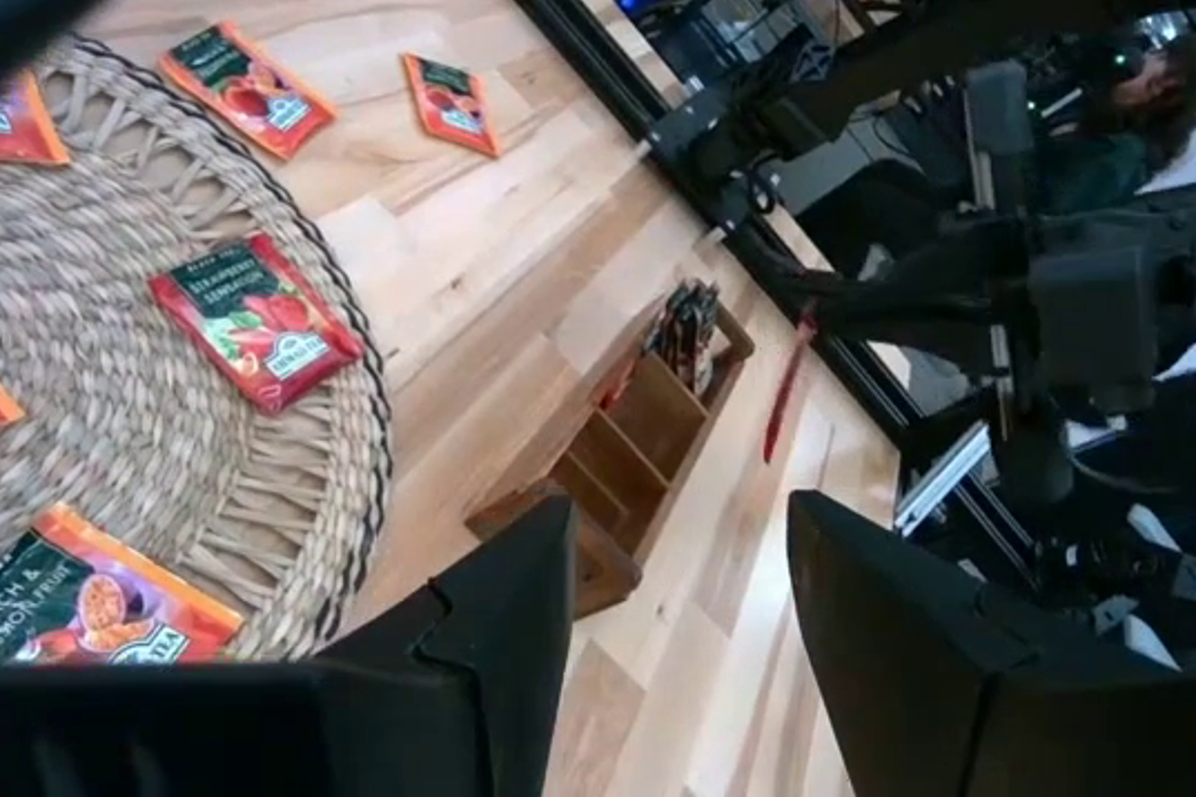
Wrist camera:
If a caption for this image read 'the orange tea sachet at (70, 604) is on the right, the red tea sachet at (263, 326) is on the left', would the caption contain an error?
Answer:
yes
To make the orange tea sachet at (70, 604) bump the red tea sachet at (263, 326) by a sideways shove, should the shove go leftward or rightward, as the camera sees it?
Answer:
rightward
If the picture were flipped upside down, would the orange tea sachet at (70, 604) be below the red tea sachet at (263, 326)?
Answer:
no
